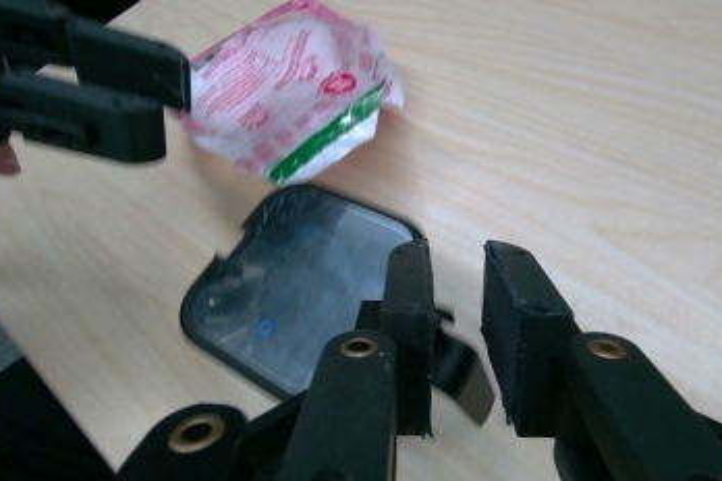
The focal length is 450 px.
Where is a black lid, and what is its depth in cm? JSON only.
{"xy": [291, 291], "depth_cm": 15.1}
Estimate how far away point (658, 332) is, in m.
0.21
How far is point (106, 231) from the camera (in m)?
0.30
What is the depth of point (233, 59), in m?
0.32
